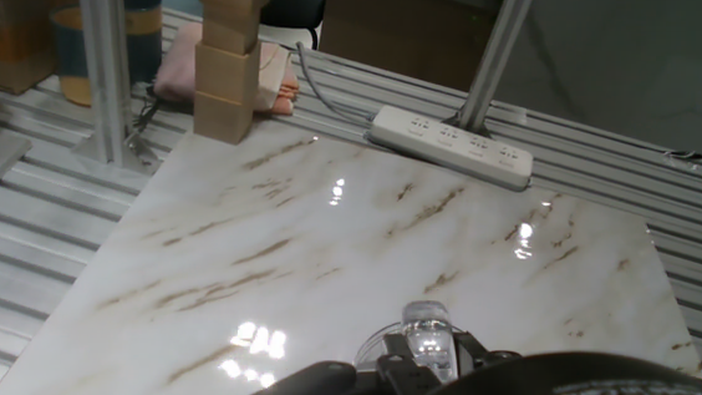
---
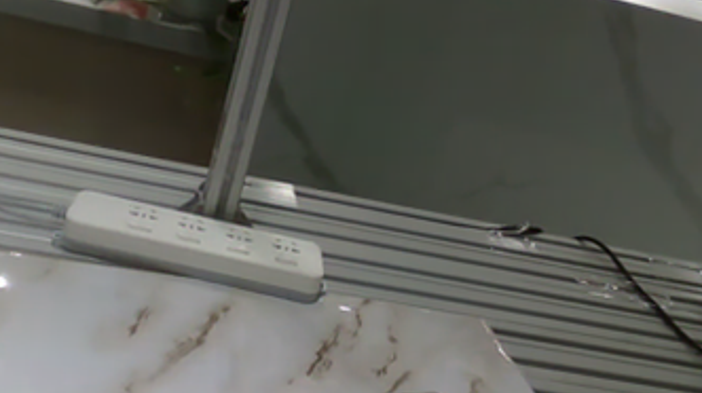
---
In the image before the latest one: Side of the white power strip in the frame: right.
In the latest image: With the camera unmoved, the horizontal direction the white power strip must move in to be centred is right.
